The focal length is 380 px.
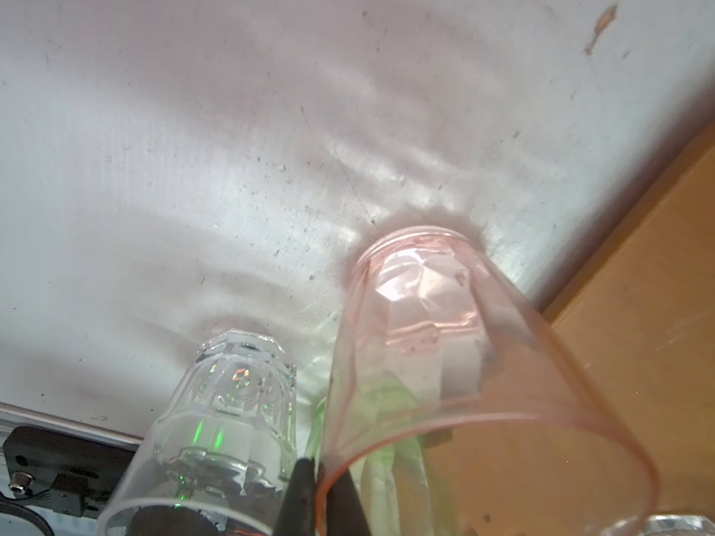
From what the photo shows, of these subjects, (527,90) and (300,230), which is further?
(300,230)

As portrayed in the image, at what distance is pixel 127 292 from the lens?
15.0cm

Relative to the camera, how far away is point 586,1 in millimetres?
105

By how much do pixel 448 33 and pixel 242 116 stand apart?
0.204 ft

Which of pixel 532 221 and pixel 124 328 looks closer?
pixel 532 221

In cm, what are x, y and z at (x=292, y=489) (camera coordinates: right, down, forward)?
(-1.4, 4.5, 8.1)

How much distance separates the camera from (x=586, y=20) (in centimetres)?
10.7

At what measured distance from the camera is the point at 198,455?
11.9 cm

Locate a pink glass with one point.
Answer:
[466, 404]

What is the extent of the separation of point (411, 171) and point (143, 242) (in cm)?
10.1

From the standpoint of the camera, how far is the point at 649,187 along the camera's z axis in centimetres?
13.3

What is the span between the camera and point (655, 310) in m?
0.16

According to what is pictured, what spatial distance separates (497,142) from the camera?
12.3cm

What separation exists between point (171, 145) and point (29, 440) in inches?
7.35

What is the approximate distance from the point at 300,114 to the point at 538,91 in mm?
69

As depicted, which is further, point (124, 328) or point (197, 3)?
point (124, 328)

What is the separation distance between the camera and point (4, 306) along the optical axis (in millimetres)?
152

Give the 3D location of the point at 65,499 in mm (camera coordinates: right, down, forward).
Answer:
(-173, 129, 209)
